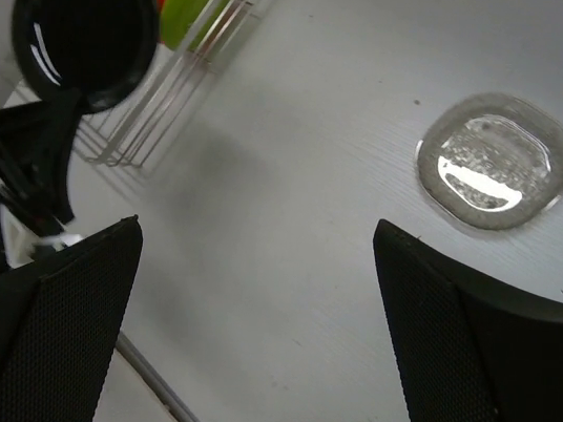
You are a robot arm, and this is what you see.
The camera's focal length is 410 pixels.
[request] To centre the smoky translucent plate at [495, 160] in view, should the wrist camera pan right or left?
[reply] right
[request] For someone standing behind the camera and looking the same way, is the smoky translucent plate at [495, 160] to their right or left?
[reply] right
